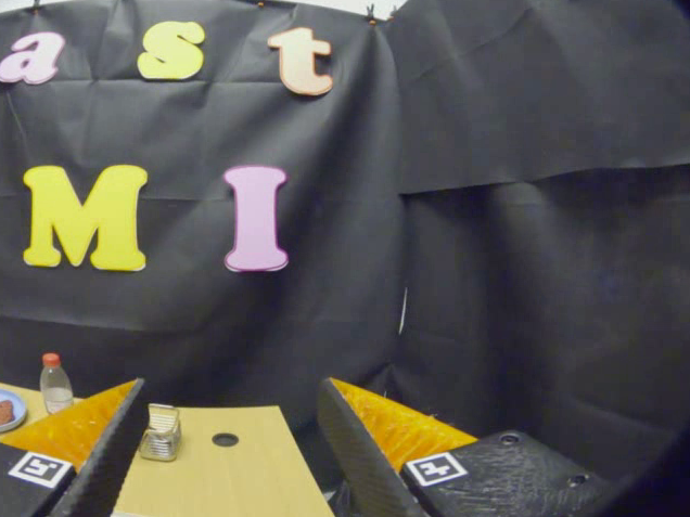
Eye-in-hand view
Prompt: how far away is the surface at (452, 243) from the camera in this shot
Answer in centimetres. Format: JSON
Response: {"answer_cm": 83.4}

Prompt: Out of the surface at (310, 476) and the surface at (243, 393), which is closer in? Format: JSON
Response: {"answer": "surface at (310, 476)"}

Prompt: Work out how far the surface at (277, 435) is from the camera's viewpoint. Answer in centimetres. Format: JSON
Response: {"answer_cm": 67.6}

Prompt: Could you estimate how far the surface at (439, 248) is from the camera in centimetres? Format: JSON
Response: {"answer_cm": 87.8}

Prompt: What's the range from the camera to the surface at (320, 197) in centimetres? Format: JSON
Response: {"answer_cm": 94.2}

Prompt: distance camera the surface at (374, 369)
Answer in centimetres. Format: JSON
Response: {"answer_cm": 100.9}

